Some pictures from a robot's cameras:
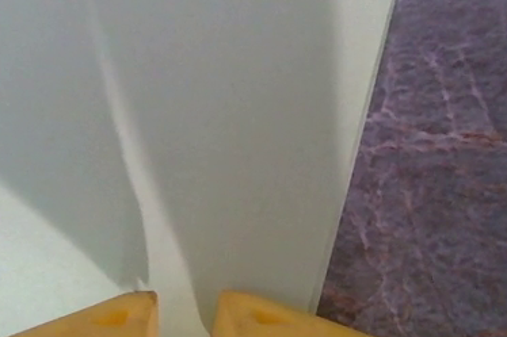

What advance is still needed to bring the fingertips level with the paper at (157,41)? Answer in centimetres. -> Around 2.4 cm
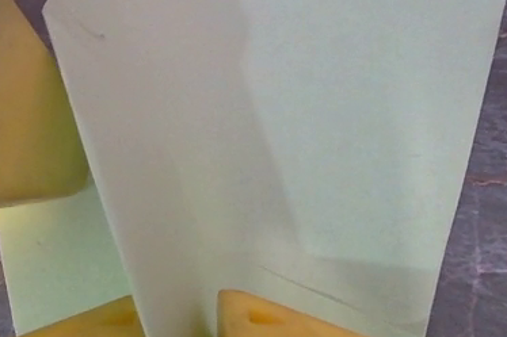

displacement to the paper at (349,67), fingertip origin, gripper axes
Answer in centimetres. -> Right 3.6 cm, up 3.0 cm and forward 4.5 cm
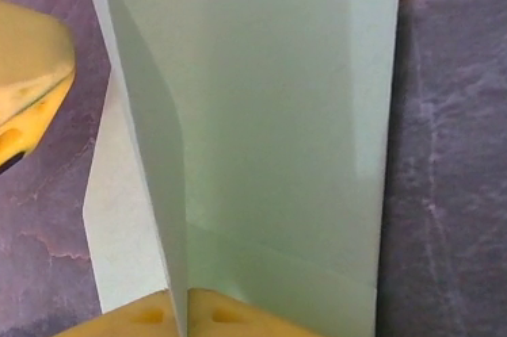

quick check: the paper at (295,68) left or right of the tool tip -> Right
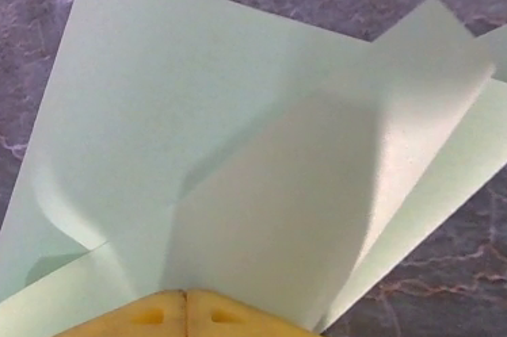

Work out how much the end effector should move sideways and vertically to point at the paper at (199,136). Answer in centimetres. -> Right 0.1 cm and up 2.9 cm
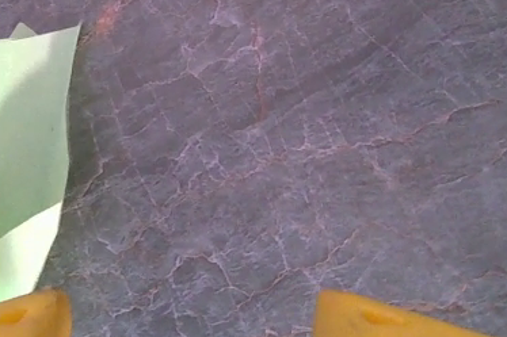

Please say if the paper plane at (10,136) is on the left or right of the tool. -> Left
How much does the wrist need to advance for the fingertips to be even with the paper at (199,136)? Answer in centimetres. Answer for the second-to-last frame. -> Around 1.4 cm
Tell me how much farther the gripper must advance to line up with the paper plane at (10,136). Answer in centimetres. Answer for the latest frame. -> Around 16.8 cm
